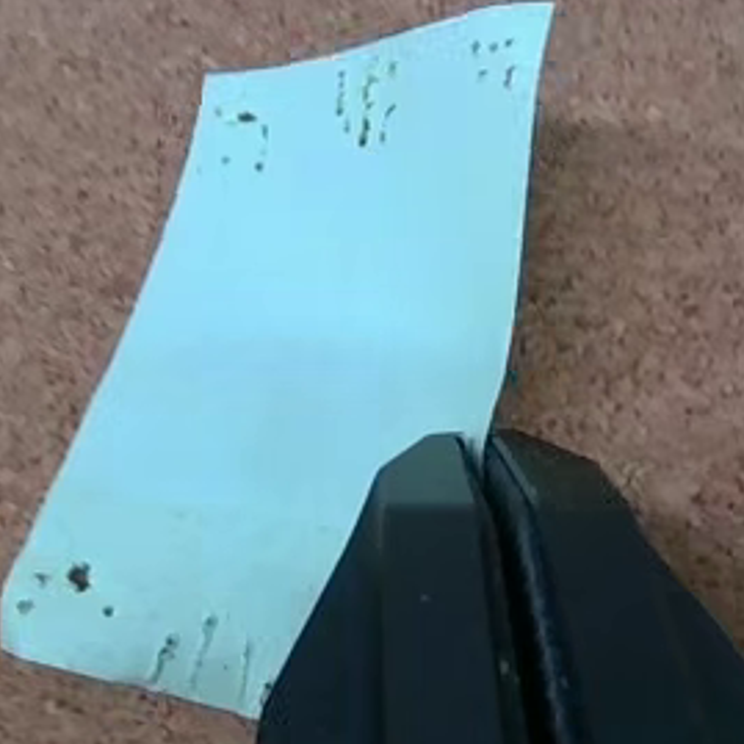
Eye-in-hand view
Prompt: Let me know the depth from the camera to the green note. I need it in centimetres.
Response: 11.6 cm.

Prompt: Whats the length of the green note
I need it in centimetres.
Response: 8.0 cm.

